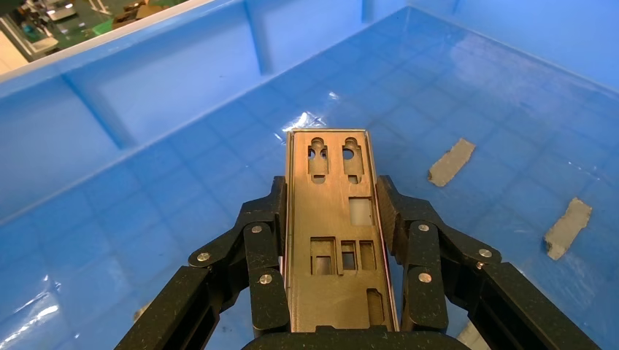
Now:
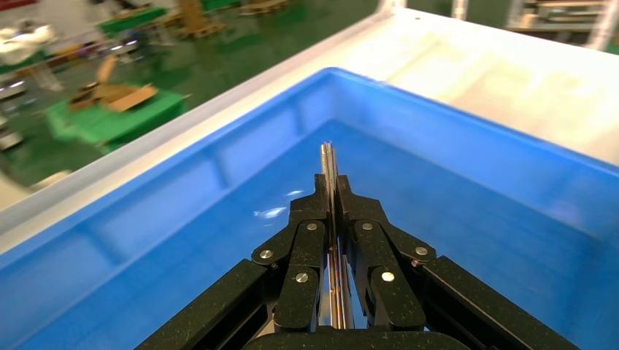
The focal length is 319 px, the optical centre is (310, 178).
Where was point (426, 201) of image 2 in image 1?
[536, 113]
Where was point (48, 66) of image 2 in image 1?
out of view
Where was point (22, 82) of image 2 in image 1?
[73, 4]
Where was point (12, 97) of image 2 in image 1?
[65, 19]
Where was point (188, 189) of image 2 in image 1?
[215, 64]
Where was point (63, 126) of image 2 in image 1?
hidden
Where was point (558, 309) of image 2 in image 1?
out of view
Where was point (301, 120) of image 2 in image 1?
[367, 0]
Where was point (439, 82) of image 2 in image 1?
out of view
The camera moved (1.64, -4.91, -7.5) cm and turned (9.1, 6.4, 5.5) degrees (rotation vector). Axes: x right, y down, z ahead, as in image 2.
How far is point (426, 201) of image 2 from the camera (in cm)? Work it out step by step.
In image 1: (536, 113)
Lens distortion: small
With the camera's turn undone = (536, 113) rotated by (-9.1, -6.4, -5.5) degrees = (478, 149)
Disparity in x = 478 - 426 = 52 px
Pixels from centre = 478 - 310 = 168 px
Depth = (focal length × move right - pixels from centre × move ahead) / disparity = (319 × 1.64 - 168 × (-7.5)) / 52 = (523.16 - (-1260)) / 52 = 1783.16 / 52 = 34.3 cm
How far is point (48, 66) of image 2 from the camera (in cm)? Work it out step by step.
In image 1: out of view, so can't triangulate
Estimated depth ≈ 342.0 cm
